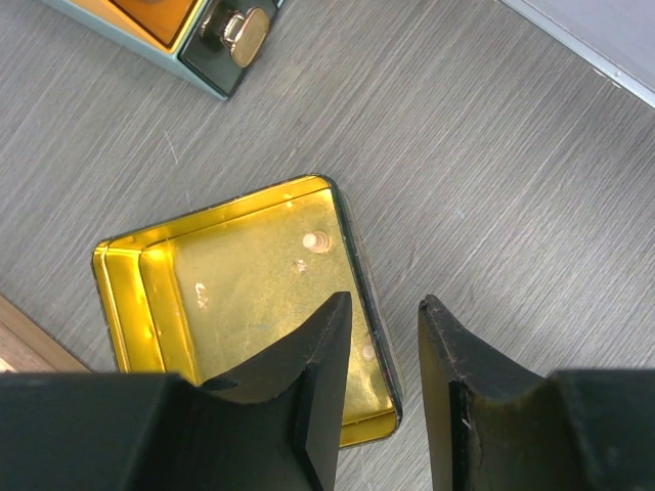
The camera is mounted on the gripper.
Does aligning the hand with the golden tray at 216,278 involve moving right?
no
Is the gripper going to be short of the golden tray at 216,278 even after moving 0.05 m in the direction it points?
yes
